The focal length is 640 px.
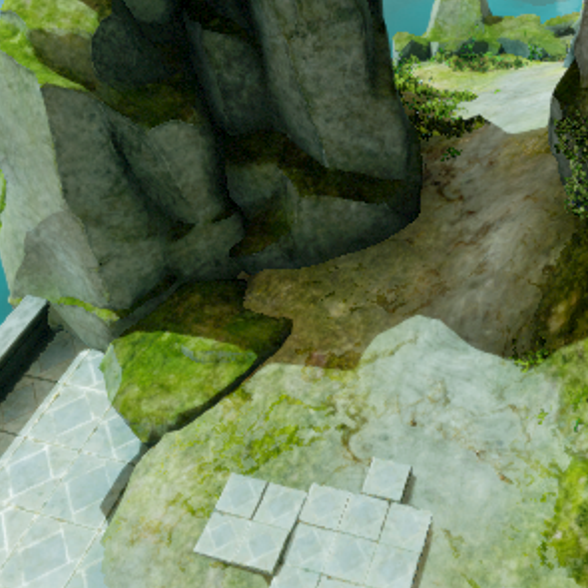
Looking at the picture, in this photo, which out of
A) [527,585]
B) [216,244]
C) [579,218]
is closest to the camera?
[527,585]

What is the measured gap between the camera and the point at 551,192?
13.8 m

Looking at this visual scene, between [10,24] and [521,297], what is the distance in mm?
12047

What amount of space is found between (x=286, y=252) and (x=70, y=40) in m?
6.22

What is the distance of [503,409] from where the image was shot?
12402mm

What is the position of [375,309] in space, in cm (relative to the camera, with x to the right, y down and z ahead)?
(201, 40, 1500)

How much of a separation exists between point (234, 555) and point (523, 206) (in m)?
9.64

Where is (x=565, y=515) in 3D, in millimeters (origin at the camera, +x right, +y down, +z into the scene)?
(4786, 3914, 10376)

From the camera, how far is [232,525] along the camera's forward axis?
11.9m

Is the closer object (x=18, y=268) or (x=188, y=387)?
(x=188, y=387)

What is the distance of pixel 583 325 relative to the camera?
39.0 ft

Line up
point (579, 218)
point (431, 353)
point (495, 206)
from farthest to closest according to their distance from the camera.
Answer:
1. point (495, 206)
2. point (431, 353)
3. point (579, 218)

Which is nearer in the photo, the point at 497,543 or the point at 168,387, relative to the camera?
the point at 497,543

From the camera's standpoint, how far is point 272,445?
43.1 ft

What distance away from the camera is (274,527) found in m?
11.7

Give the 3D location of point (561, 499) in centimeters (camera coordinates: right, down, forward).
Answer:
(484, 372, 1067)

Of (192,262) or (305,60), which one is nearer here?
(305,60)

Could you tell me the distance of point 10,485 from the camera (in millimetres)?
14710

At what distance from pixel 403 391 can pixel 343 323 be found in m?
2.43

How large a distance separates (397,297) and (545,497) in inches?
234

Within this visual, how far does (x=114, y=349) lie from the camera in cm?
1596

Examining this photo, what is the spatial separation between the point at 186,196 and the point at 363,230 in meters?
4.29

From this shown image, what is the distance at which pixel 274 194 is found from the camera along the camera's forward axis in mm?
16560
